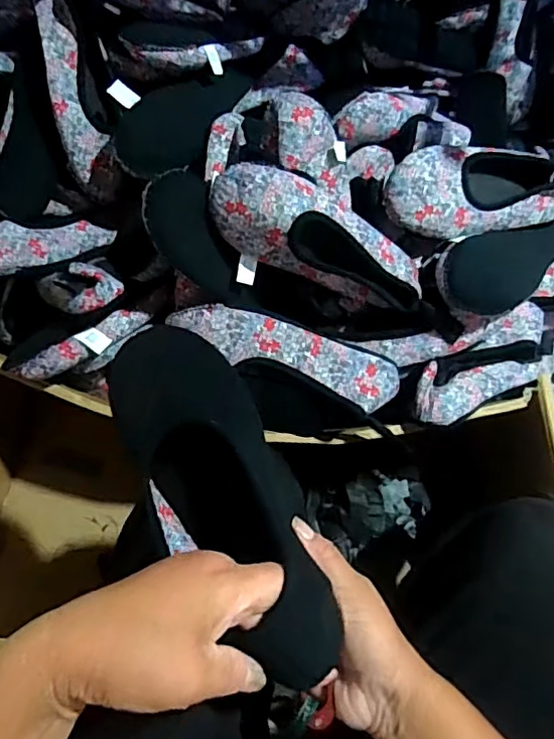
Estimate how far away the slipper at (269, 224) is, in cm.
59.8
